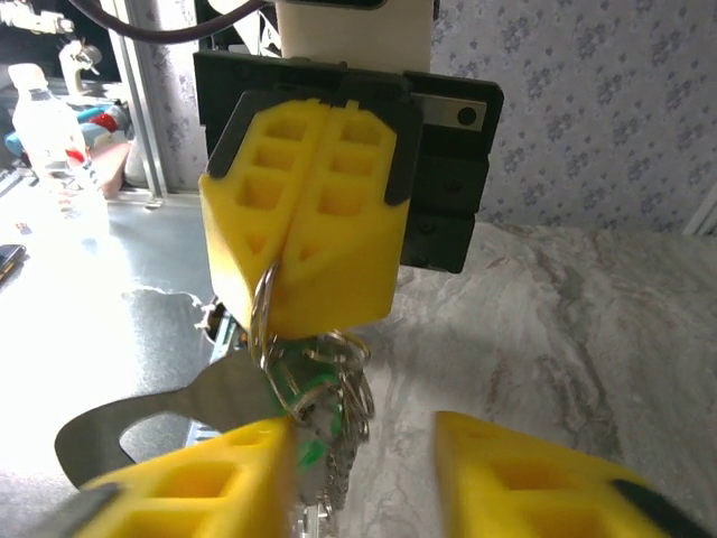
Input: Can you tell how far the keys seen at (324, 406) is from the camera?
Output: 10.8 cm.
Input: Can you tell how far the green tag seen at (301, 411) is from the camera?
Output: 10.5 cm.
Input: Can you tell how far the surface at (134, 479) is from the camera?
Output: 6.6 cm.
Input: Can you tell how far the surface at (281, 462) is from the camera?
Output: 8.5 cm.
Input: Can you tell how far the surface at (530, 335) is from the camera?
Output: 56.7 cm.
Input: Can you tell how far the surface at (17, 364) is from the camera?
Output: 47.2 cm.
